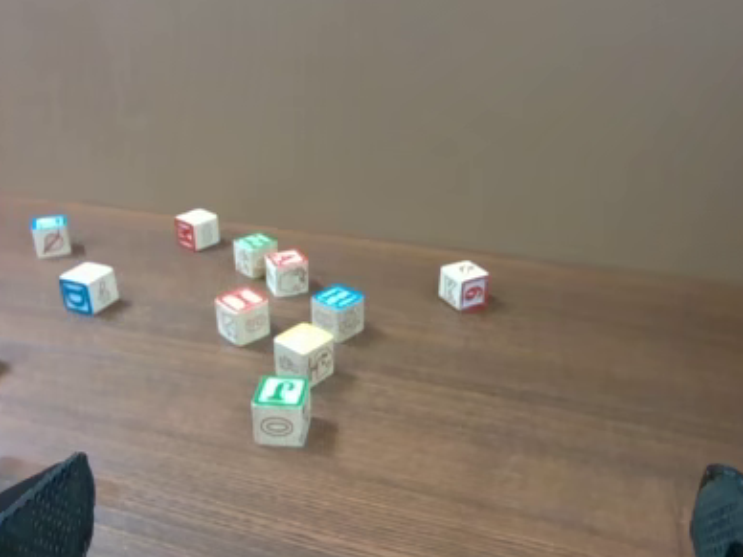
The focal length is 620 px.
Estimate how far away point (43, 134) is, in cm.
70.3
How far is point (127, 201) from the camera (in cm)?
71.5
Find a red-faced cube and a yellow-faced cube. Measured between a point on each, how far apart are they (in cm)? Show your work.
Red-faced cube: at (462, 276), depth ≈ 51.8 cm
Yellow-faced cube: at (305, 343), depth ≈ 41.6 cm
Offset in the image plane ≈ 12.4 cm
Depth offset = 51.8 - 41.6 = 10.2 cm
Total distance = √(offset in the image plane² + depth offset²) = √(12.4² + 10.2²) = 16.1 cm
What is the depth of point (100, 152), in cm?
69.4
